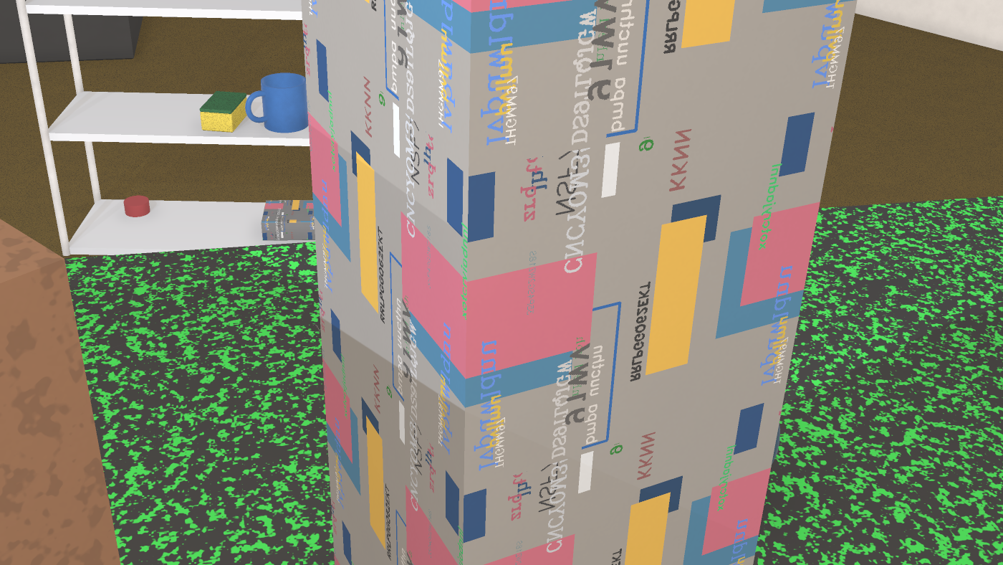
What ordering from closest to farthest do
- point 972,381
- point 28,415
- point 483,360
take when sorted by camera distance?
point 28,415
point 483,360
point 972,381

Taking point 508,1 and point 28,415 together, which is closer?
point 28,415

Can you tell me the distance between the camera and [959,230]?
501mm

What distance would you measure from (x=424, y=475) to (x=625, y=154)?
7.2cm

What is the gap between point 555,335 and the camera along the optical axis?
18.5 cm

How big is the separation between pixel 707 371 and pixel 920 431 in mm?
200

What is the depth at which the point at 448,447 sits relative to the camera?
19.4 centimetres

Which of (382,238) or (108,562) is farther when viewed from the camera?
(382,238)

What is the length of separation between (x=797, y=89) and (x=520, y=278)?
5.4 centimetres

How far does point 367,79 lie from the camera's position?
0.631 ft

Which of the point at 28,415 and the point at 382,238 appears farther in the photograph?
the point at 382,238

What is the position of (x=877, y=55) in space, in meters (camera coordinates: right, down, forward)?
(1.040, -0.626, 3.195)

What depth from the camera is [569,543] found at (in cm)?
21.0

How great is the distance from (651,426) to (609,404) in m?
0.012

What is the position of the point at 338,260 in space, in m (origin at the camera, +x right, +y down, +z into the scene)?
(-0.032, -0.004, 0.229)

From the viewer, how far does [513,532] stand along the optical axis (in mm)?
202

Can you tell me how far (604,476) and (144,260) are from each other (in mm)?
302

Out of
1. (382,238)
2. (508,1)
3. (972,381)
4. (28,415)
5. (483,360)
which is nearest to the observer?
(28,415)

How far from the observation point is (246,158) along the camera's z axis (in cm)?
248.4

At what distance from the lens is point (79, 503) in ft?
0.414

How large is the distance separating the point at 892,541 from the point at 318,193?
0.200 meters

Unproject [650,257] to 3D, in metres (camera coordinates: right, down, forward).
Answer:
(0.024, -0.004, 0.186)

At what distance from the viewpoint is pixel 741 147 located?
18.4cm
